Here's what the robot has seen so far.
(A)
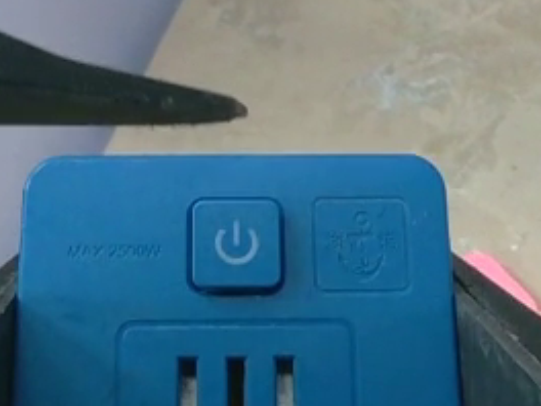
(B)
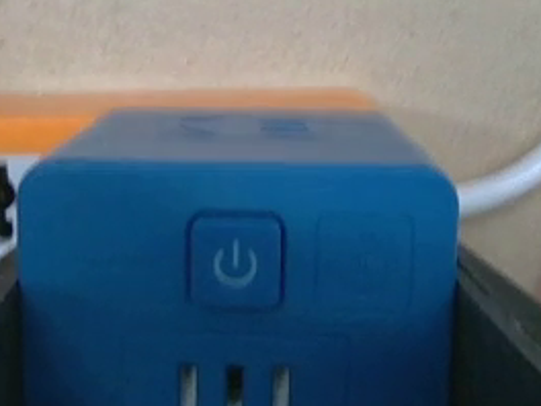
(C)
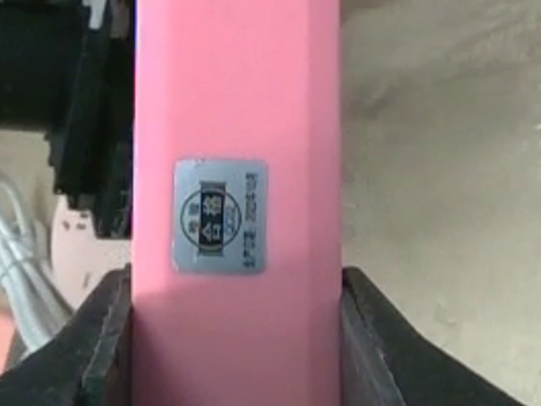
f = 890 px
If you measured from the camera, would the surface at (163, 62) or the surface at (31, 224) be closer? surface at (163, 62)
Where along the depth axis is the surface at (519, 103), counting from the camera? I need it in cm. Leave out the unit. 35.8
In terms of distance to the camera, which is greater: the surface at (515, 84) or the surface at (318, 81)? surface at (515, 84)
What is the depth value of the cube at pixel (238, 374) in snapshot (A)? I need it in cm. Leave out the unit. 11.8
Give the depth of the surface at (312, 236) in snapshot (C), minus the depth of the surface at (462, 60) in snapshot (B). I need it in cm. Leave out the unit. -8.2
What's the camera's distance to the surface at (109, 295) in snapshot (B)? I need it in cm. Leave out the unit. 12.0
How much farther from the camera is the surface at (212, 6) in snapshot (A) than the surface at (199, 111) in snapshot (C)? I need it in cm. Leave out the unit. 56.2
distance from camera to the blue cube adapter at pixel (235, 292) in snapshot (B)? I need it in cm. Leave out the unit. 11.9
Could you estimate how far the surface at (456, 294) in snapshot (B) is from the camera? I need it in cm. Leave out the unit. 12.5
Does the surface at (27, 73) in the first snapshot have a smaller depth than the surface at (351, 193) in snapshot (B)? No
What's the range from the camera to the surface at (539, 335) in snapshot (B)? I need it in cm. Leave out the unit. 10.3
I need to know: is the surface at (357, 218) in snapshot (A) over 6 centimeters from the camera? Yes
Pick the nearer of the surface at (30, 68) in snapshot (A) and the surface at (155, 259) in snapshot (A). surface at (155, 259) in snapshot (A)
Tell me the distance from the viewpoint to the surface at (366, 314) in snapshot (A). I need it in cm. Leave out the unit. 11.9
